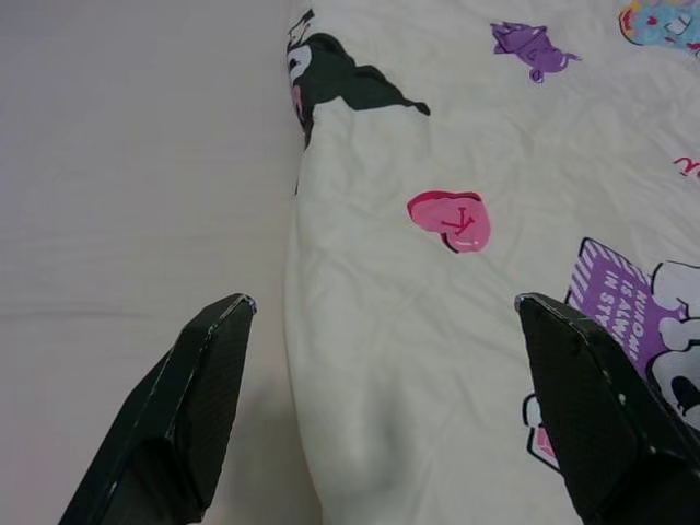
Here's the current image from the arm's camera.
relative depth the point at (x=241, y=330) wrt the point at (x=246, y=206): -32 cm.
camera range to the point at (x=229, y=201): 43 cm.
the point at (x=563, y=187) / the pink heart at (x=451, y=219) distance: 12 cm.
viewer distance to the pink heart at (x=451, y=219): 37 cm.
